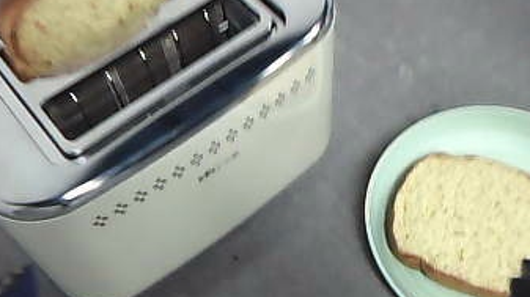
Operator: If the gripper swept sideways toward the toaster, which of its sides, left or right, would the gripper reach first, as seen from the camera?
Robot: Right
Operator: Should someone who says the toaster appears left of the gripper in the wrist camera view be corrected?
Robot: No
